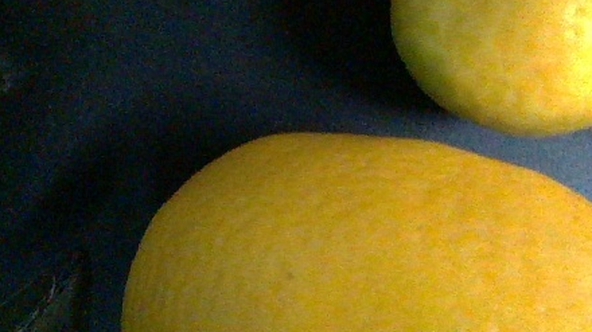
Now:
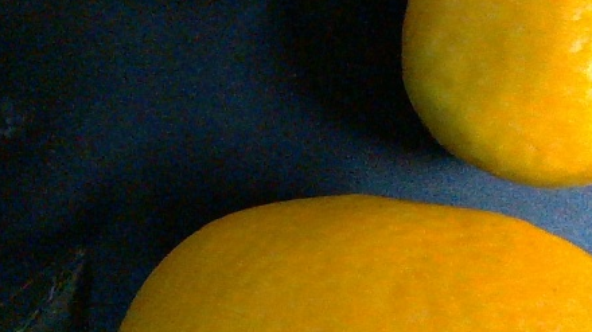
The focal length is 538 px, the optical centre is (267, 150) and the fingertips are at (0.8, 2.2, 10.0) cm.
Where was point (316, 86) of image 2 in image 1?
[308, 40]
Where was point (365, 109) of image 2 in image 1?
[354, 62]
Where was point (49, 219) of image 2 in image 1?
[49, 172]
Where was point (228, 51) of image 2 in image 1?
[223, 6]
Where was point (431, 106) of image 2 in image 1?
[417, 55]
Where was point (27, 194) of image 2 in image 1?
[27, 148]
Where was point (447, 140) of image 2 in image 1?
[432, 88]
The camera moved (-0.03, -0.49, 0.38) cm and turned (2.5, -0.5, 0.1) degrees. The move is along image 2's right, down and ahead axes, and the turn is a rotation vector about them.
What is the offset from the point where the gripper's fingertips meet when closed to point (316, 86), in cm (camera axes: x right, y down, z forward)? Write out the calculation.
In image 1: (308, 40)
Lens distortion: small
Corrected for the turn = (308, 40) rotated by (-2.5, 0.5, -0.1) degrees = (312, 64)
Shift in y = 64 − 86 = -22 px
Pixels from centre = 64 − 150 = -86 px
Depth = (focal length × move down − pixels from centre × move ahead) / shift = (538 × (-0.49) − (-86) × 0.38) / (-22) = (-263.62 − (-32.68)) / (-22) = -230.94 / (-22) = 10.5 cm
Right of the camera = (x − centre x) × depth / focal length = (316 − 267) × 10.5 / 538 = 1.0 cm
Down from the camera = (y − centre y) × depth / focal length = (86 − 150) × 10.5 / 538 = -1.2 cm
Offset = (right, down, depth) − fingertips = (1.0, -1.2, 10.5) − (0.8, 2.2, 10.0) = (0.2, -3.4, 0.5) cm
Would the fingertips close on that exact spot? no
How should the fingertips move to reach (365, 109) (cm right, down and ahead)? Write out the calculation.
In image 1: (354, 62)
Lens distortion: small
Corrected for the turn = (354, 62) rotated by (-2.5, 0.5, -0.1) degrees = (358, 86)
Shift in y = 86 − 109 = -23 px
Pixels from centre = 86 − 150 = -64 px
Depth = (focal length × move down − pixels from centre × move ahead) / shift = (538 × (-0.49) − (-64) × 0.38) / (-23) = (-263.62 − (-24.32)) / (-23) = -239.3 / (-23) = 10.4 cm
Right of the camera = (x − centre x) × depth / focal length = (365 − 267) × 10.4 / 538 = 1.9 cm
Down from the camera = (y − centre y) × depth / focal length = (109 − 150) × 10.4 / 538 = -0.8 cm
Offset = (right, down, depth) − fingertips = (1.9, -0.8, 10.4) − (0.8, 2.2, 10.0) = (1.1, -3.0, 0.4) cm
Would the fingertips close on that exact spot? no
